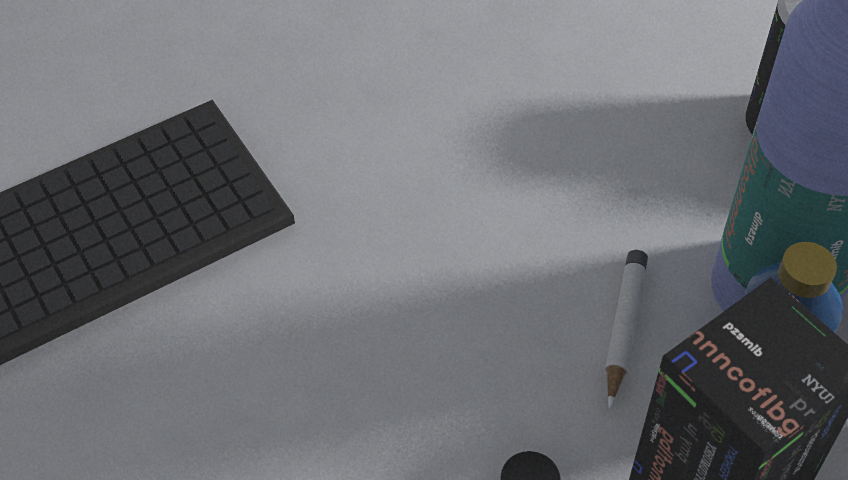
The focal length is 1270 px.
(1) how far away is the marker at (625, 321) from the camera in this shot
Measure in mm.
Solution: The depth at the marker at (625, 321) is 835 mm.
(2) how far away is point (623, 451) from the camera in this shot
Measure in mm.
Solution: The depth at point (623, 451) is 795 mm.
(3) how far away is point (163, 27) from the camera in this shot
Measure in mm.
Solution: The depth at point (163, 27) is 1023 mm.
